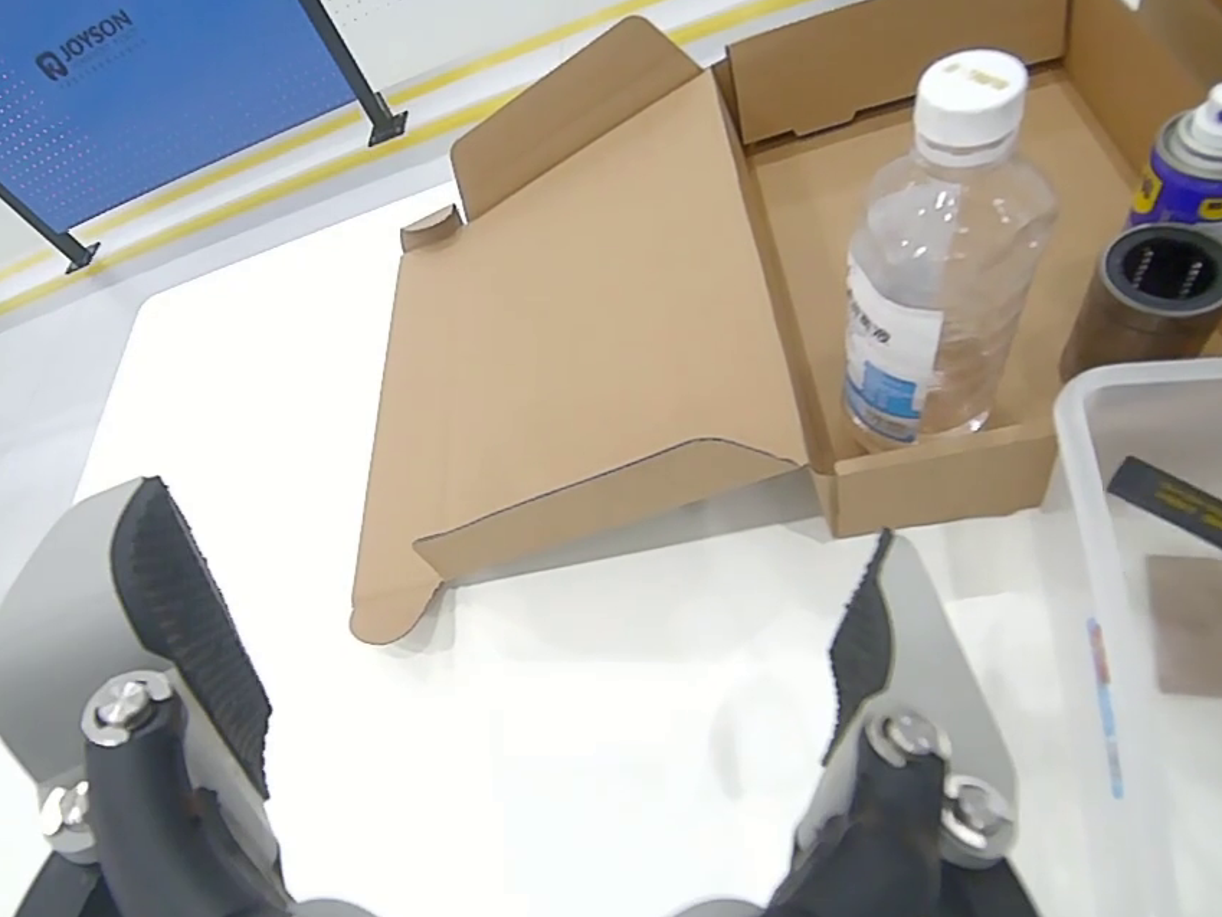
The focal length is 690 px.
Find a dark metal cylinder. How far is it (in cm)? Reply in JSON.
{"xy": [1162, 288], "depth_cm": 27.7}
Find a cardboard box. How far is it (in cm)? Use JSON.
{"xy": [625, 341], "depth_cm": 38.0}
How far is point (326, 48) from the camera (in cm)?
216.8
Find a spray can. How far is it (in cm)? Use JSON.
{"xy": [1212, 156], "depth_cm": 25.0}
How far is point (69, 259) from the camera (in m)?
2.658
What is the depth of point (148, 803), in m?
0.073
